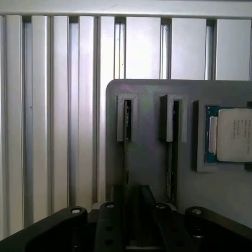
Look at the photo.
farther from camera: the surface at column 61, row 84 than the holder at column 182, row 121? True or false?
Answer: True.
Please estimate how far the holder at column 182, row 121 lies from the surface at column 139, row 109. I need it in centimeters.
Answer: 3.8 centimeters.
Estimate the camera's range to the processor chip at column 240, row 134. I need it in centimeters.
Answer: 16.7 centimeters.
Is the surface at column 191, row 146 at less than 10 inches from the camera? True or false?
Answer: True.
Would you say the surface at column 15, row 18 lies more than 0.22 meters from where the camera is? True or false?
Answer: False.
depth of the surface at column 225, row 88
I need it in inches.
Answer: 7.0 inches.
